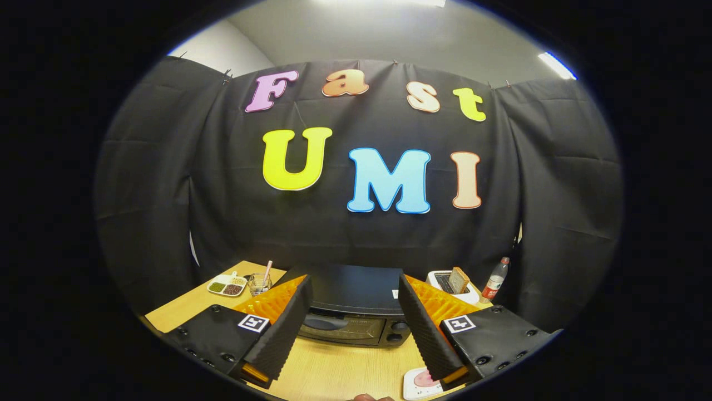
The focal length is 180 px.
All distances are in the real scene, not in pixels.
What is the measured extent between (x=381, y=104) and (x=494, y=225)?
842 millimetres

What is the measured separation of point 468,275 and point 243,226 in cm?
113.5

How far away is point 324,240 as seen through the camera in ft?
2.33

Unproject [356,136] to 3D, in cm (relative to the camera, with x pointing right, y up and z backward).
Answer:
(-1.8, 31.0, -68.2)

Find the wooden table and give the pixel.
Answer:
(334, 373)

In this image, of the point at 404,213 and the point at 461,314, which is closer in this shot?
the point at 461,314

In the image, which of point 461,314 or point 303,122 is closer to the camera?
point 461,314

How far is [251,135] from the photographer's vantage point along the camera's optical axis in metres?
0.67

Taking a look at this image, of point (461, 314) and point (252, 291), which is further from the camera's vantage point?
point (252, 291)

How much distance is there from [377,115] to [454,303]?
77.3 centimetres

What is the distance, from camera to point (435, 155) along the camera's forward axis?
68.9 cm

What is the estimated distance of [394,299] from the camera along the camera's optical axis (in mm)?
334

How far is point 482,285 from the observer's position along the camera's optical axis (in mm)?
709

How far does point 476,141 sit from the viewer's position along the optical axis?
26.82 inches

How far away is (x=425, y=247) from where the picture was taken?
2.353ft

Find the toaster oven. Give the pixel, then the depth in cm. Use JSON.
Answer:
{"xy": [351, 309], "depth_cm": 29.8}

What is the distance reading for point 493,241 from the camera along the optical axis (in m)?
0.70

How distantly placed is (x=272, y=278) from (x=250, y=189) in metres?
0.46

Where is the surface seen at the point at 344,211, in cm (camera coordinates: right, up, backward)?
(-6.5, -3.8, -70.4)
